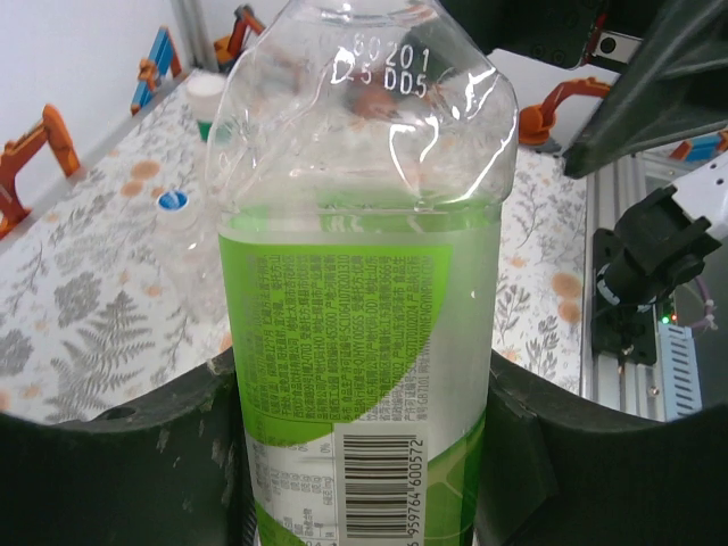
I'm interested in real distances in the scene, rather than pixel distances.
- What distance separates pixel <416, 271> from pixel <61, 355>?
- Somewhere around 53.2 cm.
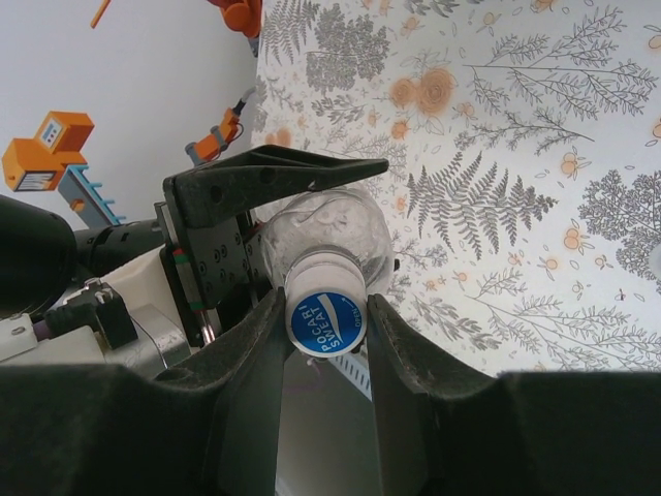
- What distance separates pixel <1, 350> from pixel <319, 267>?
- Somewhere around 9.5 cm.
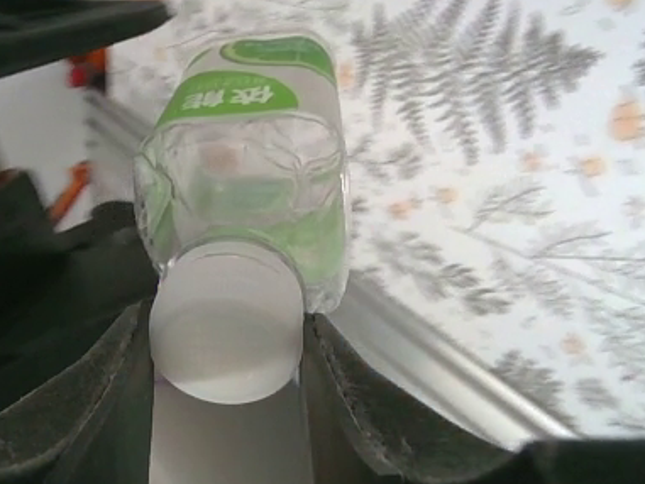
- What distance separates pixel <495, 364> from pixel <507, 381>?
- Somewhere around 1.2 cm.
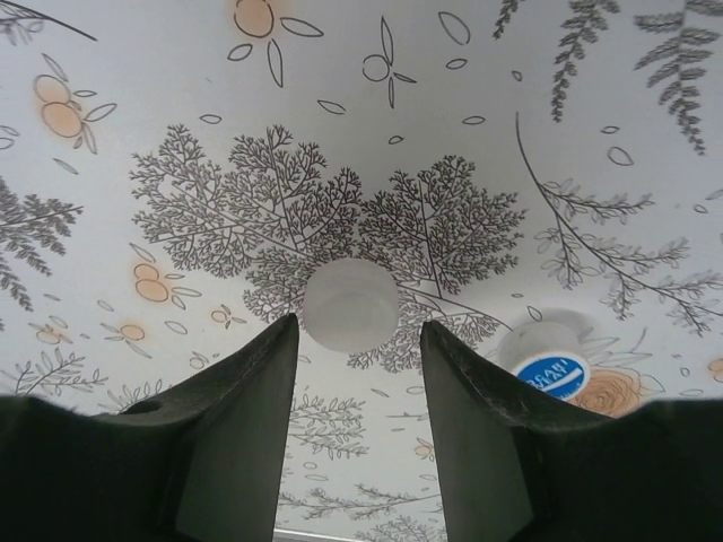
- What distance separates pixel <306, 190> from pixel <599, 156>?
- Somewhere around 8.4 cm.
